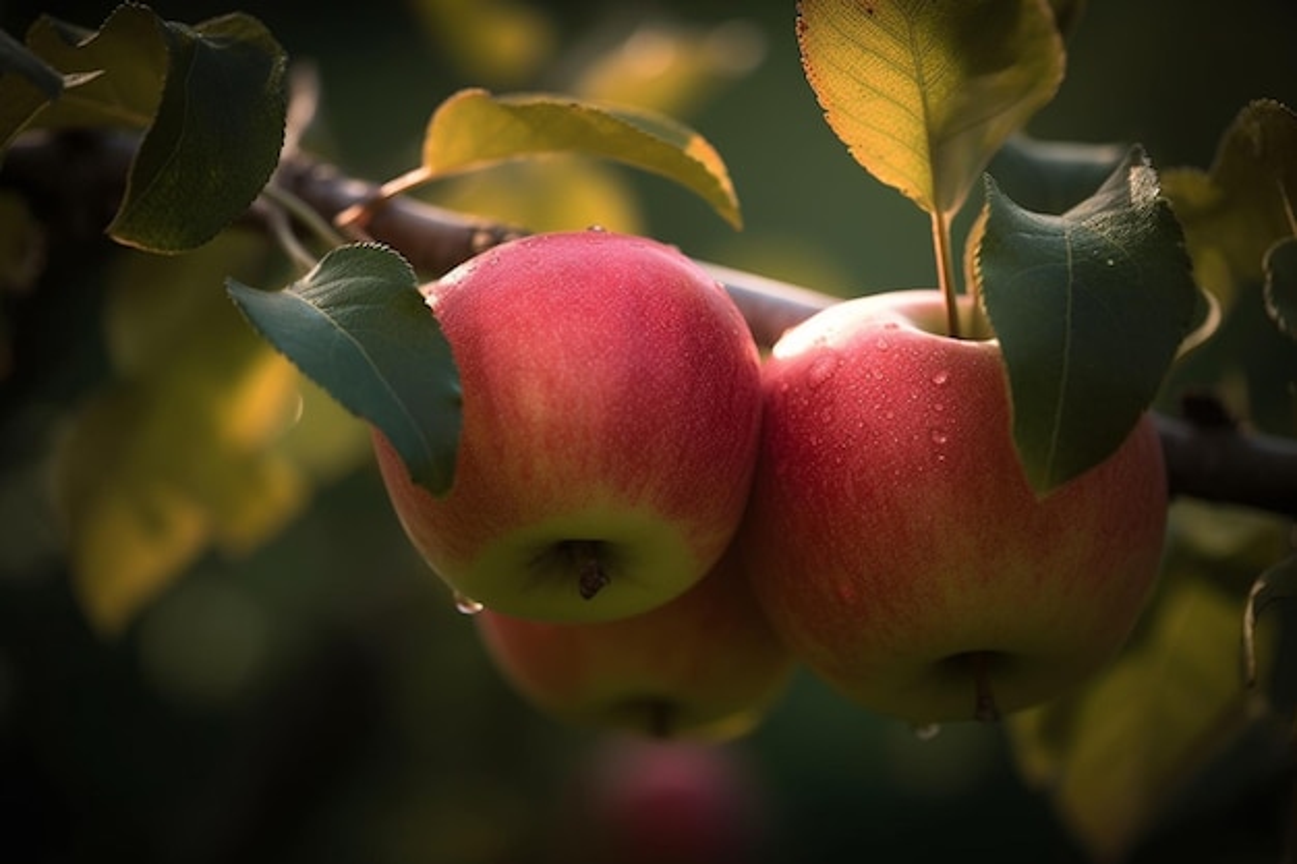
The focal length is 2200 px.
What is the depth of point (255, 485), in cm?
58.9
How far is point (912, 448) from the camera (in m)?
0.393
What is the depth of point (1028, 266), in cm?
36.2
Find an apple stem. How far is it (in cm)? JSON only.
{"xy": [945, 272], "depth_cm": 41.4}
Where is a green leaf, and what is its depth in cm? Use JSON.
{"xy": [1084, 318], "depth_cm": 35.5}
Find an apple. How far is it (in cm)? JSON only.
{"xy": [935, 523], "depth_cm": 39.1}
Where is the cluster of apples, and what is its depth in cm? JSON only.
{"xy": [759, 504], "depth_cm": 41.6}
